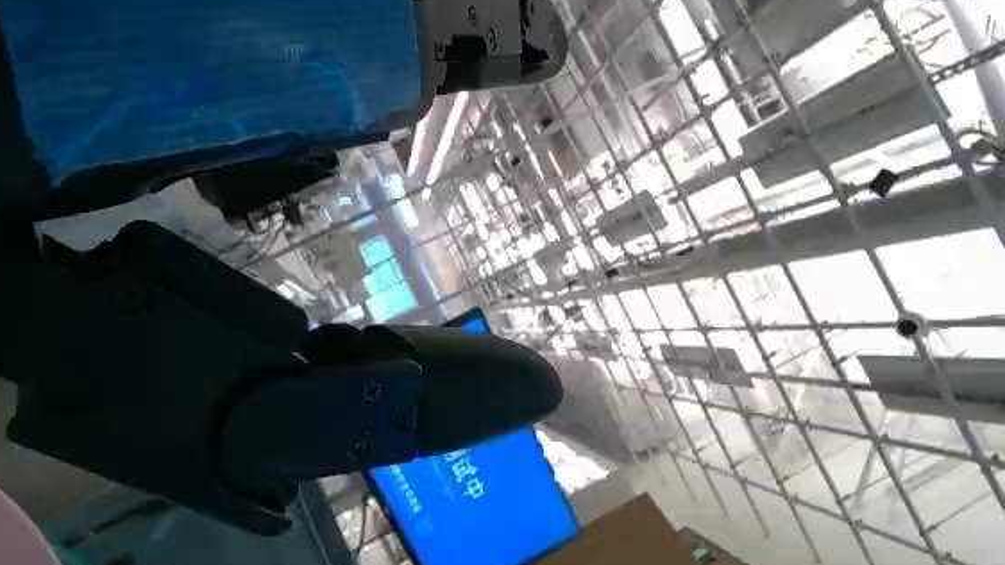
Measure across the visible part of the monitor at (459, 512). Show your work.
Actual size: about 32.4 cm
Endpoints: (405, 543), (548, 463)
Size in the image = sqrt((548 - 405)^2 + (543 - 463)^2) = 164 px
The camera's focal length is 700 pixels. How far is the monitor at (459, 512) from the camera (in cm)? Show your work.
Distance = focal length * actual size / size in the image = 700 * 32.4 / 164 = 138.3 cm
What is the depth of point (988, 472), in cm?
297.3
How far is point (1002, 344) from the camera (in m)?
2.770
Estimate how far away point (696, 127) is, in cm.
405.9
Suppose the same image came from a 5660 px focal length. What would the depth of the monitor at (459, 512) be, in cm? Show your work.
Distance = focal length * actual size / size in the image = 5660 * 32.4 / 164 = 1118.2 cm
